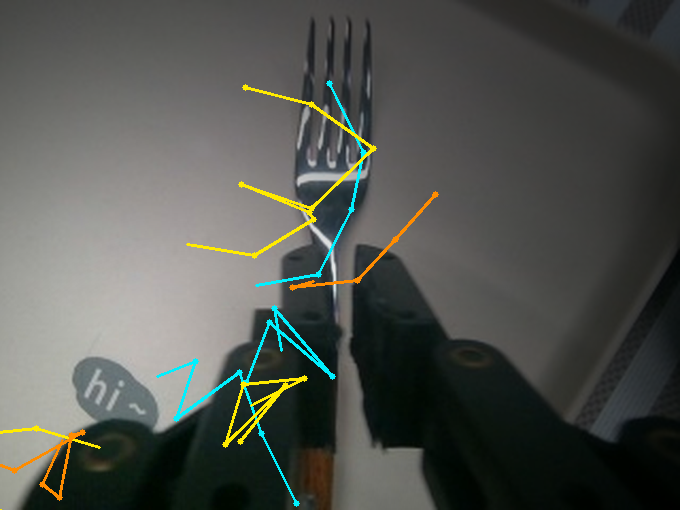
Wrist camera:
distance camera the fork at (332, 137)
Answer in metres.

about 0.155 meters

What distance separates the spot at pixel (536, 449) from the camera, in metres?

about 0.055 meters

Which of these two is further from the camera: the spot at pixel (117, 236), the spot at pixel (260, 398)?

the spot at pixel (117, 236)

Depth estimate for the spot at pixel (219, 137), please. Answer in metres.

about 0.155 meters

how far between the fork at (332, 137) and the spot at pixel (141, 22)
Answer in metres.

about 0.083 meters

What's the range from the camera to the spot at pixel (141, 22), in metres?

about 0.161 meters

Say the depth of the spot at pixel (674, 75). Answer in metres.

about 0.150 meters

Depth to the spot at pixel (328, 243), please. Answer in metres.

about 0.150 meters

